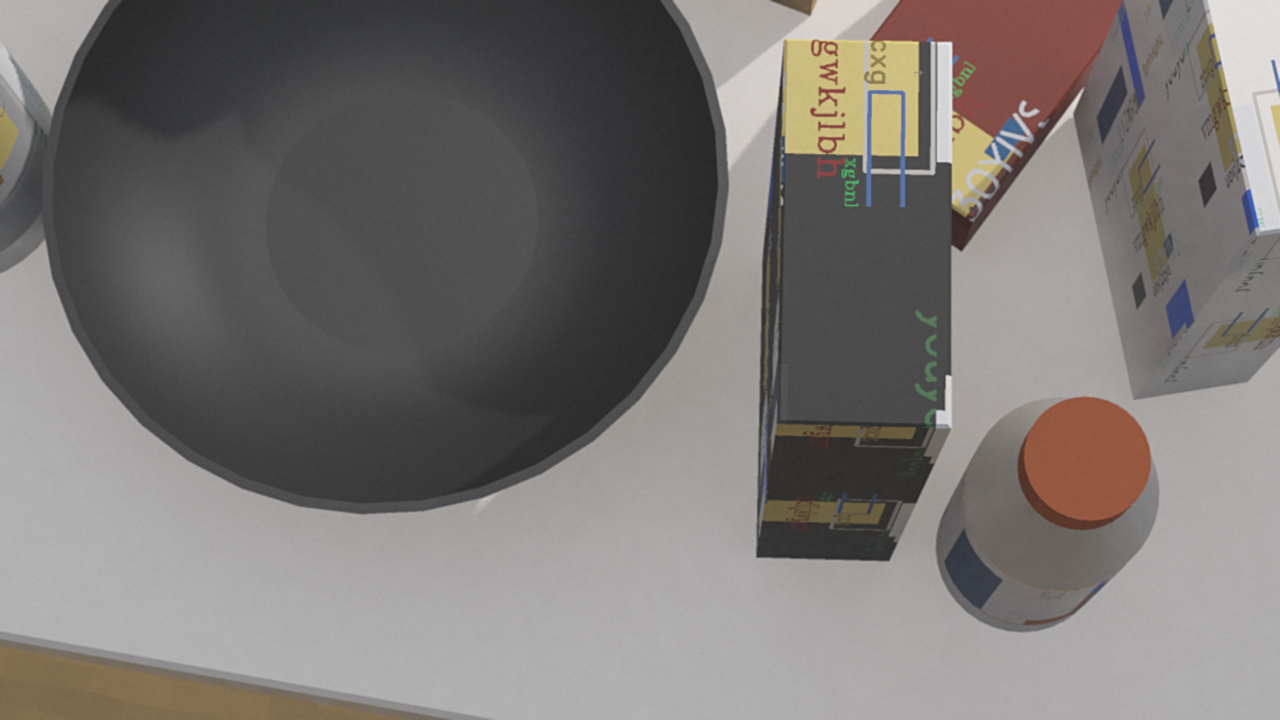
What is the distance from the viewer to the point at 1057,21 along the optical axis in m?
0.718

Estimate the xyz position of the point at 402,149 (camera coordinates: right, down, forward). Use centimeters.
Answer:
(-7.1, -6.3, 74.1)

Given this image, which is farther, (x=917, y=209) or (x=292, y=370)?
(x=292, y=370)

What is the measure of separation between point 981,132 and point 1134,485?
0.510 feet

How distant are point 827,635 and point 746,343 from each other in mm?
89

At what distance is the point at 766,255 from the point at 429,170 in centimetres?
11.6

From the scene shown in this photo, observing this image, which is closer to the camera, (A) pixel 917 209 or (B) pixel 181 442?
(A) pixel 917 209

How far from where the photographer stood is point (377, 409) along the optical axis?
717 millimetres

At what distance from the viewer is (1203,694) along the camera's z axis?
70.1cm

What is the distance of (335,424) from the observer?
71.1cm

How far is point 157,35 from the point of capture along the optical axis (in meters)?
0.722

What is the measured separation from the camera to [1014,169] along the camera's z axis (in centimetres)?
71.5

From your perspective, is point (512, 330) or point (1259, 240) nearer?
point (1259, 240)

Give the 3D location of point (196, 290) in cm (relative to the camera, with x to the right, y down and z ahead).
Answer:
(-12.9, -2.0, 72.4)

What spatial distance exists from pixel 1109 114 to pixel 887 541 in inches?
5.30

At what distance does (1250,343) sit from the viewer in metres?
0.672

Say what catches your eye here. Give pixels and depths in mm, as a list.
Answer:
- bowl [383,232]: 734 mm
- box [854,296]: 549 mm

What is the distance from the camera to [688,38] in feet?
2.304
